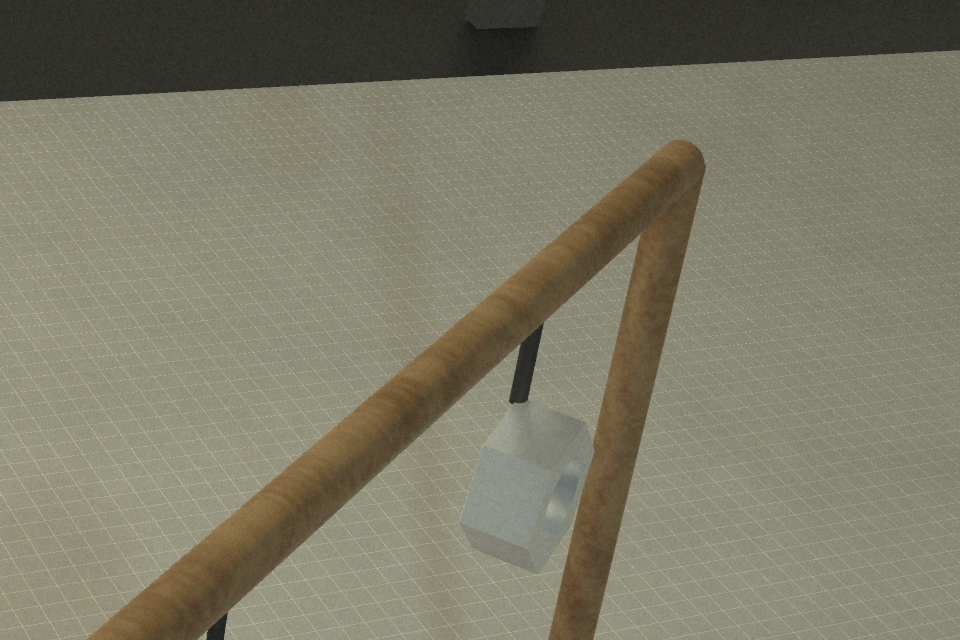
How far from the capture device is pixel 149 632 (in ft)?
1.041

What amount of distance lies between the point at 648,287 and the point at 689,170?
0.096 feet

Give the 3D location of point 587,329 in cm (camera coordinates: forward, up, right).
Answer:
(90.7, -0.4, 4.0)

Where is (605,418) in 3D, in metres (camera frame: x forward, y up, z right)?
(0.515, -0.021, 0.026)

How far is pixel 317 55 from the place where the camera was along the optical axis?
303.7cm

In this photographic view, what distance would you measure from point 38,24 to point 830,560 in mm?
2311

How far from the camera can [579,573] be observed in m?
0.532

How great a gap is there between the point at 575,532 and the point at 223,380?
0.319 m

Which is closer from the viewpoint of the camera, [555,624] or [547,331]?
[555,624]

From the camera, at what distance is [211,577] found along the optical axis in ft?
1.084

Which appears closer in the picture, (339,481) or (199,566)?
(199,566)

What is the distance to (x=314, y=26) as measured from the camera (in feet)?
10.231

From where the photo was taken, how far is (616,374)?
1.672ft

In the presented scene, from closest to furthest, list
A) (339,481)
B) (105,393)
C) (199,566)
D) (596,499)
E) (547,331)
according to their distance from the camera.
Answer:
1. (199,566)
2. (339,481)
3. (596,499)
4. (105,393)
5. (547,331)

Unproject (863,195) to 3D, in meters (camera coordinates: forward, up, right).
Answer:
(1.060, 0.054, 0.165)

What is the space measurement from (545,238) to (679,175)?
1.613 feet

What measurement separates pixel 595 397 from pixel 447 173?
176mm

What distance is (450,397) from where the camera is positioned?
391 millimetres

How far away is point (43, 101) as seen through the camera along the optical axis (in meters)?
1.000

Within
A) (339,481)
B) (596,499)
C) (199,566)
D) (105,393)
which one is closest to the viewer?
(199,566)

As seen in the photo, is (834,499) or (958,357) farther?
(958,357)

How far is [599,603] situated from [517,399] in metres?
0.109

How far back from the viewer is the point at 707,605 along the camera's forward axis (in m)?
0.760
